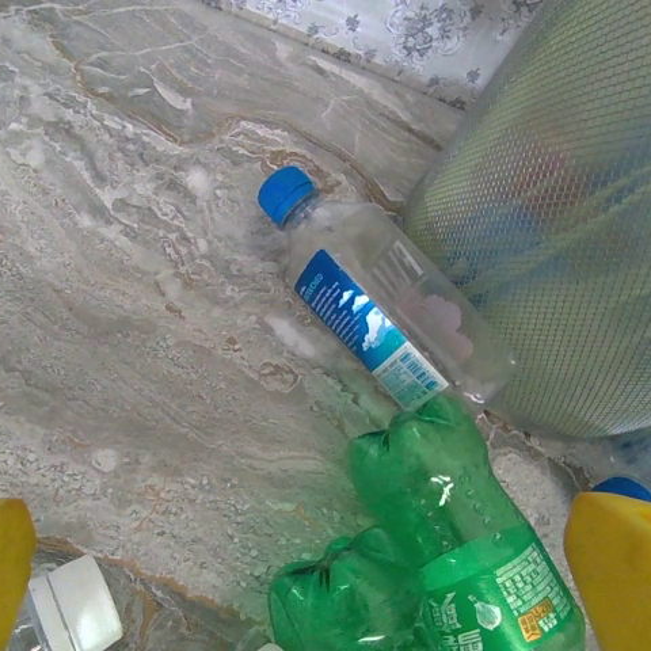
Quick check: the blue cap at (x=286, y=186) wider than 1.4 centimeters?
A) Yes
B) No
A
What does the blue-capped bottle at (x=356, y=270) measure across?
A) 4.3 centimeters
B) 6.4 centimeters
B
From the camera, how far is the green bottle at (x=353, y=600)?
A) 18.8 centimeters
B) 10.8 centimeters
A
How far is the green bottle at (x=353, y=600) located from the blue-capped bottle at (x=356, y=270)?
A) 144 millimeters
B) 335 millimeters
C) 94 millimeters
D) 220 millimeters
A
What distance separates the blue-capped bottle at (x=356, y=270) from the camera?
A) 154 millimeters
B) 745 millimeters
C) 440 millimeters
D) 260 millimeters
D
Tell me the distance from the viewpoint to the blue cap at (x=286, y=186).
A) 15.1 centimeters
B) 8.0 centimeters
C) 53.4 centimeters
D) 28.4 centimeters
D
